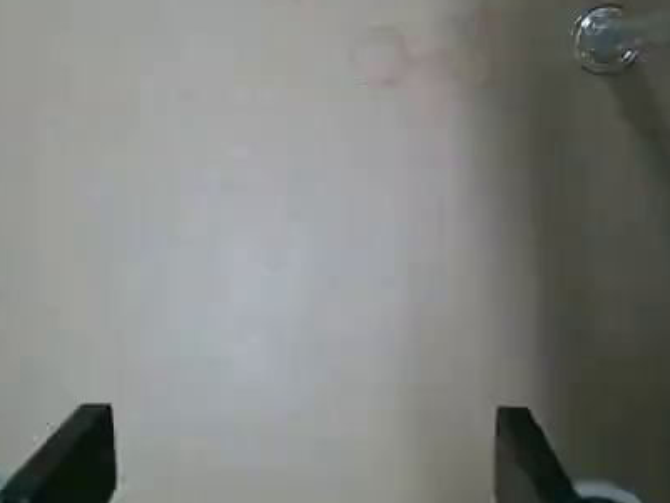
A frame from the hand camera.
Q1. In this picture, how far from the camera is the surface at (x=420, y=219)? (in mm)
A1. 613 millimeters

Q2. Please tell me the depth of the surface at (x=184, y=289) as seen from the camera. (in mm)
A2. 644 millimeters

Q3. what depth is the surface at (x=620, y=470) at
(in mm)
A3. 656 millimeters

Q4. Camera-to-surface at (x=211, y=341) range? (in mm)
A4. 654 millimeters

